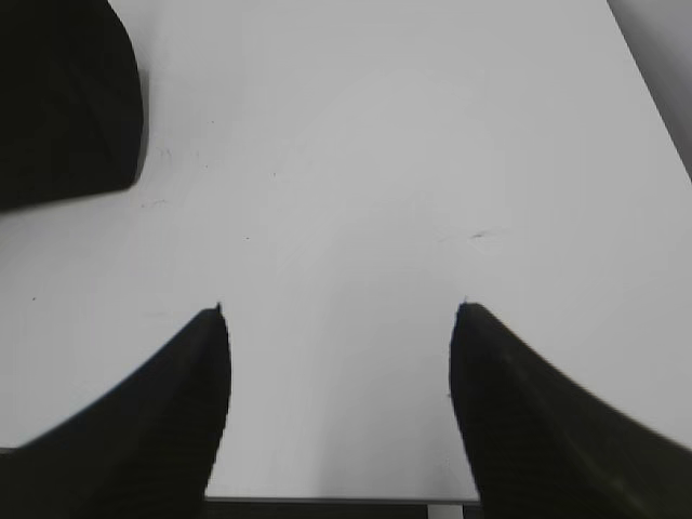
depth reading for the spot at pixel (303, 308):
379 millimetres
the spot at pixel (530, 249) range from camera:
406 millimetres
farther object (the spot at pixel (622, 320) | the spot at pixel (479, 369)):
the spot at pixel (622, 320)
the spot at pixel (420, 177) vs the spot at pixel (205, 34) nearer camera:
the spot at pixel (420, 177)
the spot at pixel (321, 47) depth (from camera):
549 millimetres
distance the spot at pixel (479, 369) to the spot at pixel (530, 249):
326 millimetres
